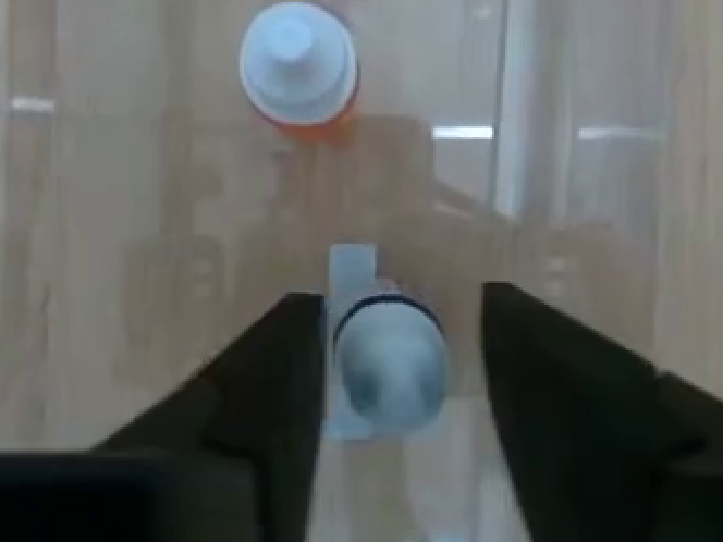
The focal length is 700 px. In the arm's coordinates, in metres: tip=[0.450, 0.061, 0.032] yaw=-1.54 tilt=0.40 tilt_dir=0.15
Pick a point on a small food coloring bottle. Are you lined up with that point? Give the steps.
Small food coloring bottle: at (386, 364)
Spot straight below the gripper: (404, 308)
Gap right in the image ≈ -0.003 m
Gap up in the image ≈ -0.007 m
Image right, in the arm's axes = (cos(yaw), sin(yaw)) = (cos(-1.54), sin(-1.54)) = (0.031, -1.000)
Image up, in the arm's axes = (-sin(yaw), cos(yaw)) = (1.000, 0.031)
Move = gap right × image right + gap up × image up = -0.003 × (0.031, -1.000) + (-0.007) × (1.000, 0.031) = (-0.007, 0.003) m
Target = tip + move = (0.450, 0.061) + (-0.007, 0.003) = (0.443, 0.064) m
Length of the move = √((-0.007)² + 0.003²) = 0.008 m
Lined up (within 0.02 m)? 0.008 < 0.02, so yes
